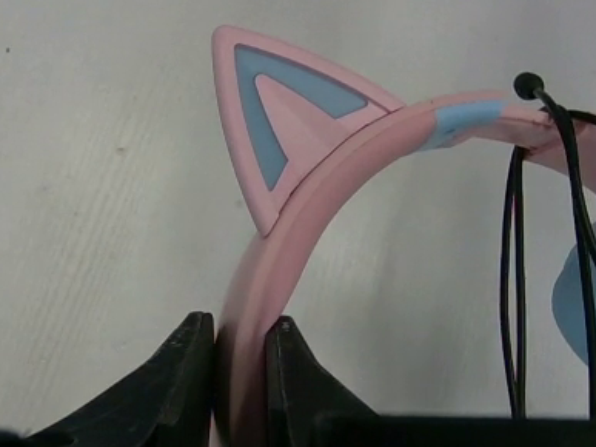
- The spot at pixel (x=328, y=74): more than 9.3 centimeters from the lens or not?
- Yes
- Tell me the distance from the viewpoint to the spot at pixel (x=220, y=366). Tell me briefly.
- About 13.2 centimeters.
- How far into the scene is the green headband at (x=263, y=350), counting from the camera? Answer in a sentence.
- I can't find the green headband in this picture.
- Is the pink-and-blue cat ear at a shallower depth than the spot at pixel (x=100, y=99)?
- Yes
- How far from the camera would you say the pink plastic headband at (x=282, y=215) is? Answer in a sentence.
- I'd say 13.8 centimeters.
